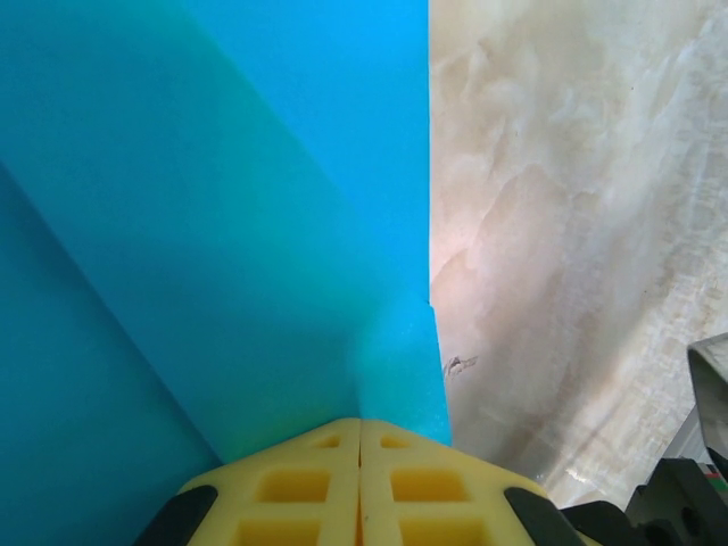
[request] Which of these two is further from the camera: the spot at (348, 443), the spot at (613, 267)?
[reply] the spot at (613, 267)
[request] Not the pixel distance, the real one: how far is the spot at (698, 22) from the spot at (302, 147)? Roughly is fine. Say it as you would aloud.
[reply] one hundred eighty-three millimetres
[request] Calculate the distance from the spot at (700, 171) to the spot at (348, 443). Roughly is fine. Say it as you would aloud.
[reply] two hundred thirty-three millimetres
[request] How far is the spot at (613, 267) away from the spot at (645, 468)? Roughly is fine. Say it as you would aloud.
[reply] two hundred fourteen millimetres
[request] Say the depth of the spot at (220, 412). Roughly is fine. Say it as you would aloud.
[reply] seventy-two millimetres
